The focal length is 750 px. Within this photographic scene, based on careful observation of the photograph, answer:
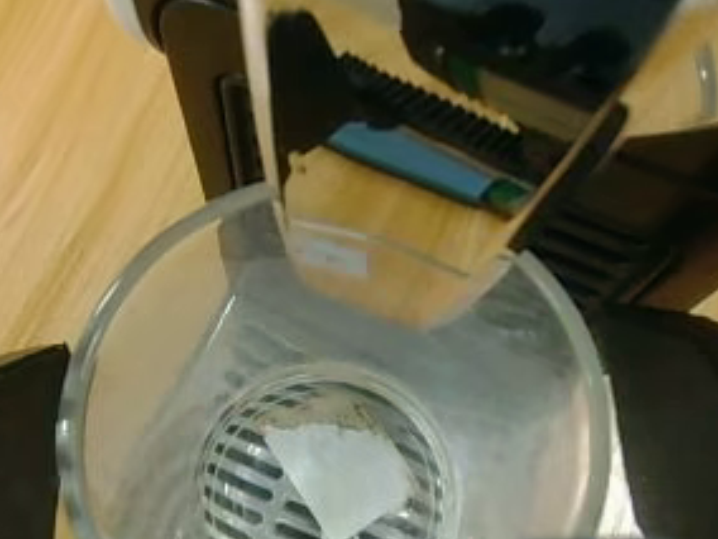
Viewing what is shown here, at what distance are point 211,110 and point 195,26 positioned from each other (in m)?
0.016

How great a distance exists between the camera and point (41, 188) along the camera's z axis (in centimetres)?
22.8

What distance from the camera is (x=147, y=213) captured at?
22.7cm

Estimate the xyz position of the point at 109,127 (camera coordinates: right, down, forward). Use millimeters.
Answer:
(-77, -43, 238)

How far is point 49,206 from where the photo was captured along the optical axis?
8.88 inches

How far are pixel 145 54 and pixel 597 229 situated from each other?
186mm

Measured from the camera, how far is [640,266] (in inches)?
4.41

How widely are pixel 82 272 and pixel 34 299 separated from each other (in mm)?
16

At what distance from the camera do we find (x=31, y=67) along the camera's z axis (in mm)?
245

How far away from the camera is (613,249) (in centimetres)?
11.1

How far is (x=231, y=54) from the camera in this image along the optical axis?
10.8 centimetres

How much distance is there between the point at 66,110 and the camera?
0.787ft

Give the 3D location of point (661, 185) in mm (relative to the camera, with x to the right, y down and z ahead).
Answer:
(37, -10, 96)

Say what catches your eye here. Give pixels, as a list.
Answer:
- empty glass [332,444]

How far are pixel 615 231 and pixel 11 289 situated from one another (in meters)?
0.172
